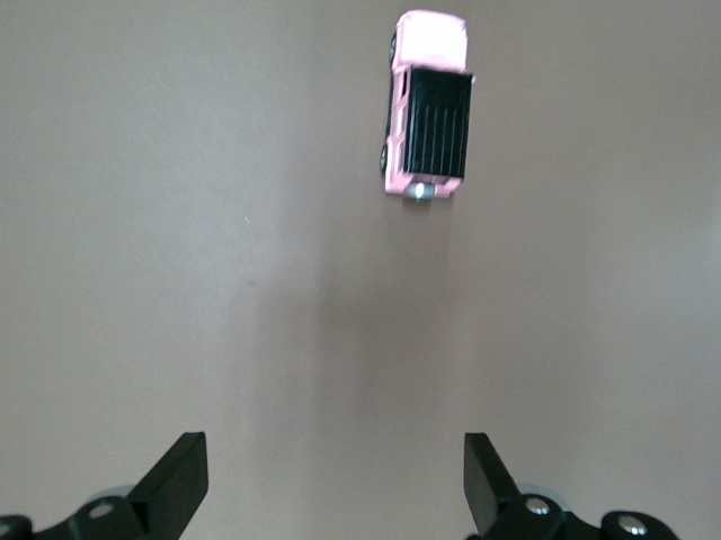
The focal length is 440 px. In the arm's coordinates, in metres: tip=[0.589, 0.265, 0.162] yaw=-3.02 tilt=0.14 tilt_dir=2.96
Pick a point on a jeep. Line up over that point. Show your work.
Jeep: pixel (426, 111)
Where the gripper would land: (321, 330)
Offset right in the picture: about 0.073 m
Offset up in the picture: about 0.150 m
Picture right, in the arm's axes = (cos(yaw), sin(yaw)) = (cos(-3.02), sin(-3.02)) = (-0.993, -0.121)
Picture up, in the arm's axes = (-sin(yaw), cos(yaw)) = (0.121, -0.993)
Move = offset right * picture right + offset up * picture up = 0.073 * (-0.993, -0.121) + 0.150 * (0.121, -0.993) = (-0.054, -0.158) m
Target = tip + move = (0.589, 0.265) + (-0.054, -0.158) = (0.535, 0.107) m
Distance to move = sqrt((-0.054)^2 + (-0.158)^2) = 0.167 m
Already lined up (within 0.02 m)? 0.167 >= 0.02, so no
